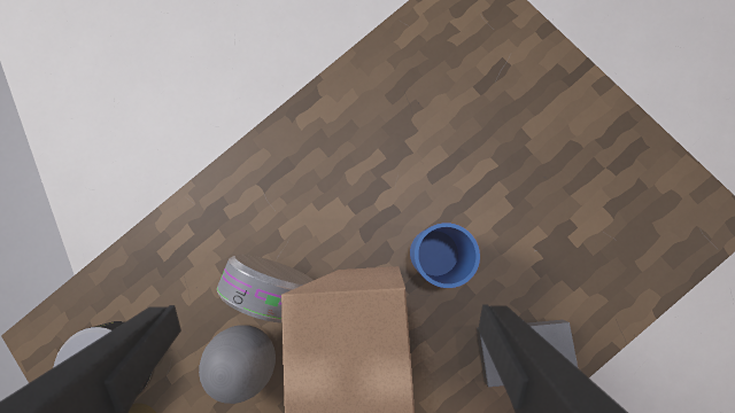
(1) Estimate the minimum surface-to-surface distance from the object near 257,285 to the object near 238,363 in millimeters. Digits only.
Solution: 27
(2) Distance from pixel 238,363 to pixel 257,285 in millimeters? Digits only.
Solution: 76
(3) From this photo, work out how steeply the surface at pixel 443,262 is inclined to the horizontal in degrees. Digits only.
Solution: 0
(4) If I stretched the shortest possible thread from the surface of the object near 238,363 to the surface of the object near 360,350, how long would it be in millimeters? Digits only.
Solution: 61
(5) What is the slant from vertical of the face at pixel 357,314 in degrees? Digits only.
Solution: 90
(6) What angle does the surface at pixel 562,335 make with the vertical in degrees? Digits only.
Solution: 90
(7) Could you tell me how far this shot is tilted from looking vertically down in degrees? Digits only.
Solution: 8
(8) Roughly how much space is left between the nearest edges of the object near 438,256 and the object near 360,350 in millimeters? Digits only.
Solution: 14
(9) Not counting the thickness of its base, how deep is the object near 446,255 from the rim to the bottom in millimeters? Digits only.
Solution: 71
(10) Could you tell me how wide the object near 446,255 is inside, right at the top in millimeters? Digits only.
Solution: 46
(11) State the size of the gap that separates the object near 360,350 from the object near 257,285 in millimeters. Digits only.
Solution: 15
